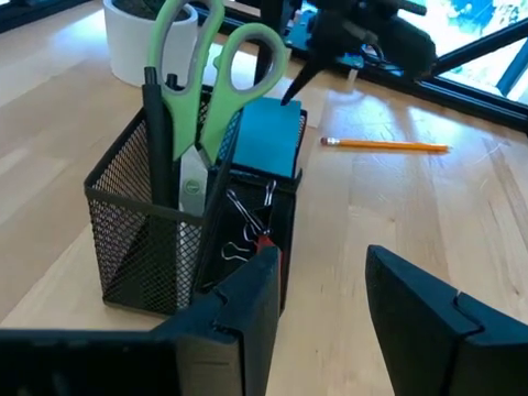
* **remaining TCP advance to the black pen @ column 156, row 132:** 0.078m
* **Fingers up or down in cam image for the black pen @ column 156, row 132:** up
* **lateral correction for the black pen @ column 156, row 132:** left
